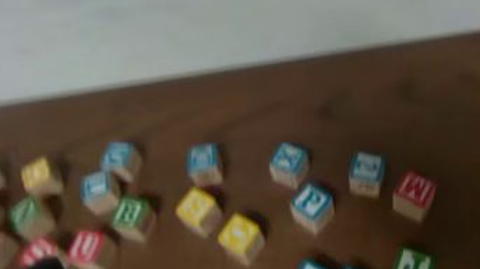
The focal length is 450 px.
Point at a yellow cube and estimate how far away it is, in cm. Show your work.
Location: (42, 180)
Opposite edges: (36, 160), (46, 195)
Size in pixels = sqrt((46 - 36)^2 + (195 - 160)^2) = 36 px
Physical size ≈ 4.1 cm
Distance = focal length * physical size / size in pixels = 450 * 4.1 / 36 = 51.2 cm
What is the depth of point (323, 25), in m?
0.55
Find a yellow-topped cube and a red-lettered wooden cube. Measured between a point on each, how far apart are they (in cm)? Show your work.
Yellow-topped cube: at (240, 237), depth ≈ 41.7 cm
Red-lettered wooden cube: at (413, 194), depth ≈ 41.5 cm
Offset across the image ≈ 16.4 cm
Depth offset = 41.7 - 41.5 = 0.2 cm
Distance = sqrt(offset across the image^2 + depth offset^2) = sqrt(16.4^2 + 0.2^2) = 16.4 cm
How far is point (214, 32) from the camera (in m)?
0.55
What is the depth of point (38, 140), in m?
0.58
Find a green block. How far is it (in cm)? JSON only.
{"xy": [413, 266], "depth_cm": 37.6}
